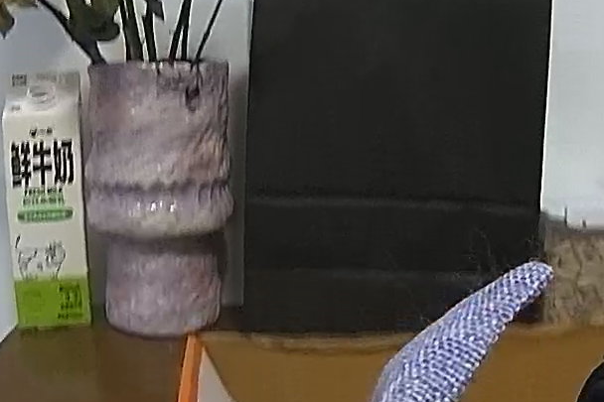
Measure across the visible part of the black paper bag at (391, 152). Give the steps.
True span ≈ 25.6 cm
Edge pixels: (245, 145), (543, 160)
Apparent span = √((543 − 245)² + (160 − 145)²) = 298 px
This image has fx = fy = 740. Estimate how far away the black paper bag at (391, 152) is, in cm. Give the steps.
Distance = focal length × true span / apparent span = 740 × 25.6 / 298 = 63.6 cm
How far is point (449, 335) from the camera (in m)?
0.153
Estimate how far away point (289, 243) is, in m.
0.635
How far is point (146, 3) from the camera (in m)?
0.533
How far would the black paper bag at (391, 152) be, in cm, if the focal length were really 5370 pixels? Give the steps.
Distance = focal length × true span / apparent span = 5370 × 25.6 / 298 = 461.3 cm
